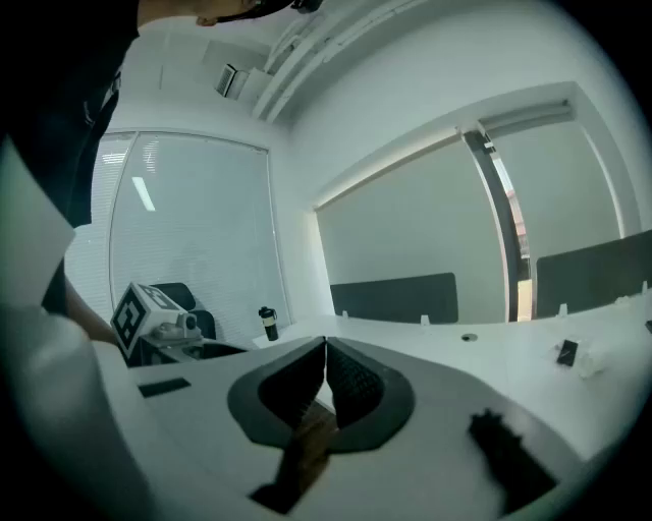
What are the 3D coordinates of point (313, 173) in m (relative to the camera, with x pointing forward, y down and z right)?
(1.331, -0.798, -0.125)

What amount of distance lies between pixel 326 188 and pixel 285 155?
74.0 centimetres

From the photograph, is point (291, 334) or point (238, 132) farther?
point (238, 132)

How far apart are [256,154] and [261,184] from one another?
1.246 feet

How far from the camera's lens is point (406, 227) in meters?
0.885

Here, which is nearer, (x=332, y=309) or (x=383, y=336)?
(x=383, y=336)

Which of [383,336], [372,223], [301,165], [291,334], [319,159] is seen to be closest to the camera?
[383,336]

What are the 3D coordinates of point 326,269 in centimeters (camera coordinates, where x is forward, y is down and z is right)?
(146.1, 10.1, -0.1)

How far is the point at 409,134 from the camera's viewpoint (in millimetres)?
681

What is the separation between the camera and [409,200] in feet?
2.821

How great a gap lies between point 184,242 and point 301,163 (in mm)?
1307

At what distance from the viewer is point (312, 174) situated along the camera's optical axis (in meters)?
1.339

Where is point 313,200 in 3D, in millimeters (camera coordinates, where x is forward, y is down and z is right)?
(1460, -569, -131)

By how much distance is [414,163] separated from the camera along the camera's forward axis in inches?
31.49

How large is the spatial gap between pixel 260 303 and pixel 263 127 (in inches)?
73.79

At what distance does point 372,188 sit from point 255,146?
1233mm

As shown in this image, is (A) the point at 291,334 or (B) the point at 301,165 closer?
(A) the point at 291,334

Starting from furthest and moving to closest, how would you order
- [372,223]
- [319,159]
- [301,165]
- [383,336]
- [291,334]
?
[301,165]
[319,159]
[372,223]
[291,334]
[383,336]

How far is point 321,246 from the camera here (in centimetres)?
150.7

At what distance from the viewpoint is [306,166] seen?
1.406 meters

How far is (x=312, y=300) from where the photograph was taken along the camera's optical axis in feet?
4.345

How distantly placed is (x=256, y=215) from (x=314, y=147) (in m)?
0.867

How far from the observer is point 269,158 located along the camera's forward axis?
53.44 inches
